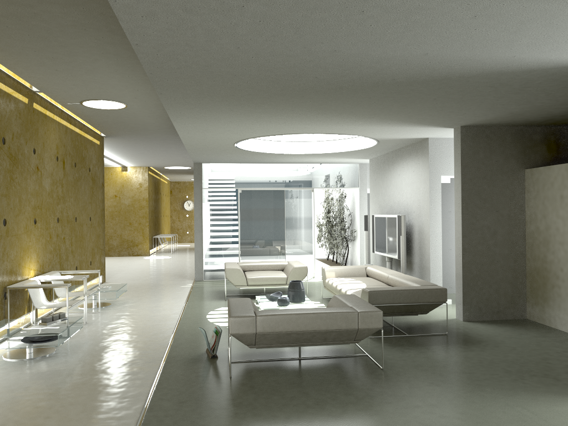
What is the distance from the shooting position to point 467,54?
145 inches

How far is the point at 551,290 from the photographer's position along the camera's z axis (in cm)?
639

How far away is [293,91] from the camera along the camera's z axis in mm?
4751

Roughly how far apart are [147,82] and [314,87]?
2950 mm

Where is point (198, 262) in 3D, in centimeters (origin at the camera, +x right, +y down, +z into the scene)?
(-195, 114, 1128)

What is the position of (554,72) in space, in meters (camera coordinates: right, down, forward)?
(2.31, -1.20, 4.20)

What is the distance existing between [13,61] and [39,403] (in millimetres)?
3850

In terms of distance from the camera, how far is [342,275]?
8421 millimetres

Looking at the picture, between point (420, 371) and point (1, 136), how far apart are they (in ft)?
17.9

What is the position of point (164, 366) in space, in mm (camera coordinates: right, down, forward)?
(-1200, 1540, 4940)

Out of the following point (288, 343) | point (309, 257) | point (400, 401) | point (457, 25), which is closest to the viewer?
point (457, 25)

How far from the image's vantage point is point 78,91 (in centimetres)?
706

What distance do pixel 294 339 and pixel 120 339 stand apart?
2.51 meters

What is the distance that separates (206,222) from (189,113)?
18.9 feet

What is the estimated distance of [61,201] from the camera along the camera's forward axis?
26.8 ft

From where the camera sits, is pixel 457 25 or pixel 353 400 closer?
pixel 457 25

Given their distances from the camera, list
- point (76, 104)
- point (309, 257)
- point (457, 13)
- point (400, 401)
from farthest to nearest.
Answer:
point (309, 257) → point (76, 104) → point (400, 401) → point (457, 13)

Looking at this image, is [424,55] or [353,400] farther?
[353,400]

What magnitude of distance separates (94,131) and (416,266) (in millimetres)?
7085

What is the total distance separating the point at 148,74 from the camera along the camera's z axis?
4109 millimetres

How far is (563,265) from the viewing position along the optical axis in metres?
6.15

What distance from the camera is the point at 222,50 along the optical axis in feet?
11.6

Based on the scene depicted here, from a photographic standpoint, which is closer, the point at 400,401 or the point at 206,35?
the point at 206,35
